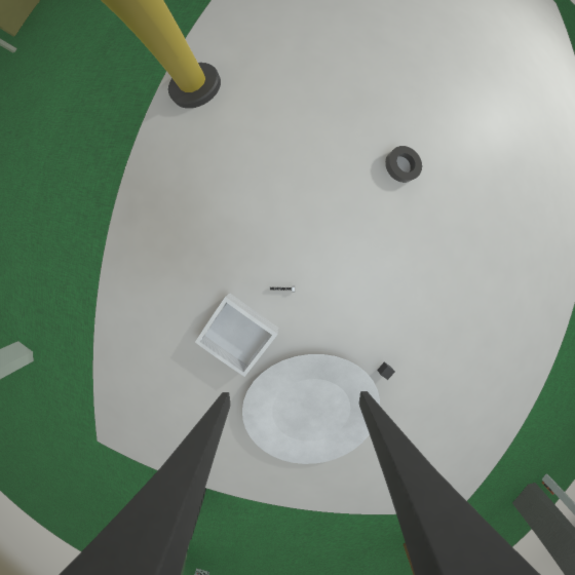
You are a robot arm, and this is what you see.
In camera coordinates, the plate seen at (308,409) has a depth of 44.2 centimeters.
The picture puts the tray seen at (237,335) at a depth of 42.1 centimeters.
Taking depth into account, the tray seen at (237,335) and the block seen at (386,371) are 25.0 centimeters apart.
